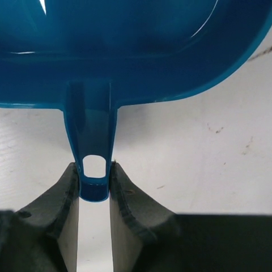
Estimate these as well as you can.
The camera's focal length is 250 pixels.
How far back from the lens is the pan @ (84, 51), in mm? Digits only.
100

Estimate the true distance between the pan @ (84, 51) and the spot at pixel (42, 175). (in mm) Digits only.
105

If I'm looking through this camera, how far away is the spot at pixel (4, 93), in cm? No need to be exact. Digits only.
8

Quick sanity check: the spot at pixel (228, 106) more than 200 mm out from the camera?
No.

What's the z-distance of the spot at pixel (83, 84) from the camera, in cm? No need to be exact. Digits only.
9

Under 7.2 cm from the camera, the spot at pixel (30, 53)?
No.

